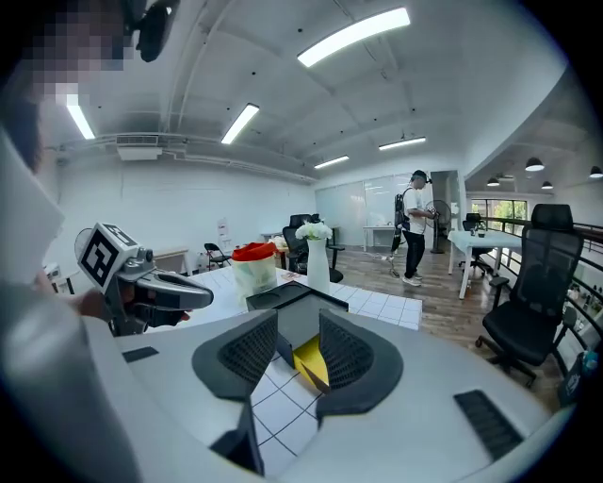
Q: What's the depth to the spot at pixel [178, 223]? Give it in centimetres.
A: 280.6cm
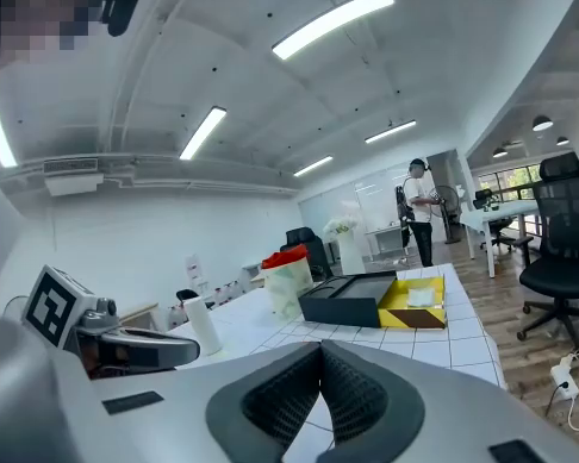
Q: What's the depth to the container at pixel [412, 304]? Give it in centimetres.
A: 37.0cm
